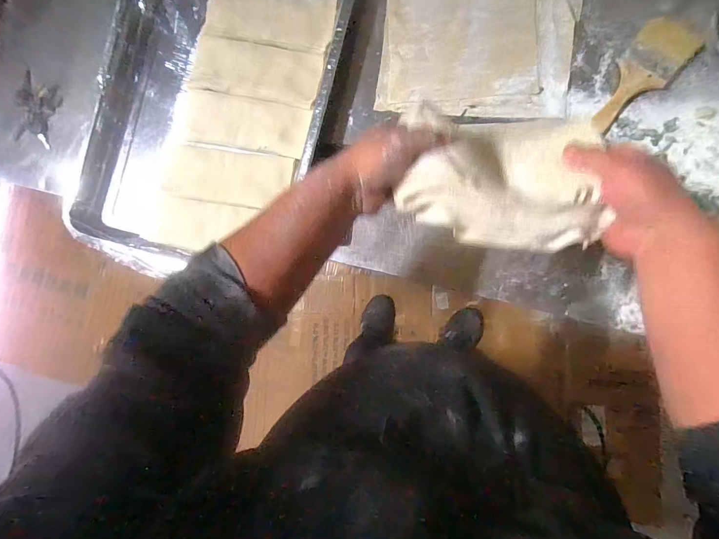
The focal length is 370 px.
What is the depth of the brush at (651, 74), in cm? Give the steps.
Edge pixels: (688, 25), (593, 127)
Physical size parallel to the image plane ≈ 20.2 cm
Size in the image = √((688 − 593)² + (127 − 25)²) = 139 px
Distance = focal length × physical size / size in the image = 370 × 20.2 / 139 = 53.8 cm
